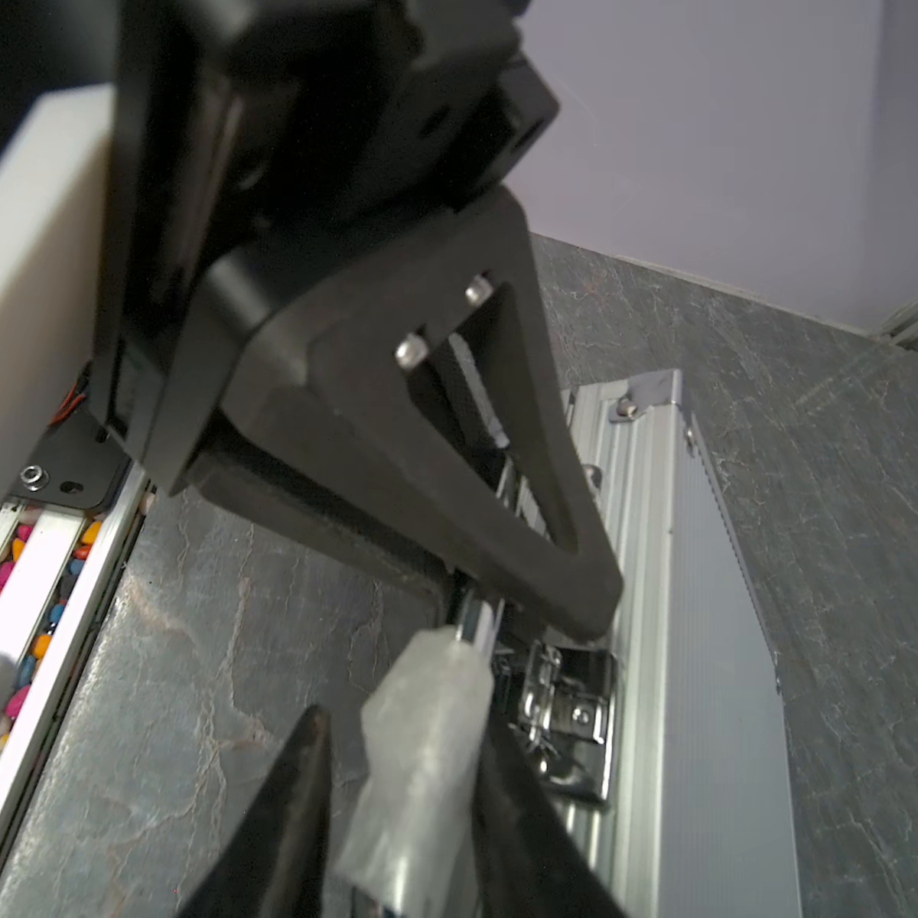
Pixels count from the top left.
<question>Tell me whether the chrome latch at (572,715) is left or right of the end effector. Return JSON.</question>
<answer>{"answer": "right"}</answer>
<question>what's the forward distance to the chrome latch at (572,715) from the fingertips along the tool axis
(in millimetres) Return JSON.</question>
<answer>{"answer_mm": 6}</answer>
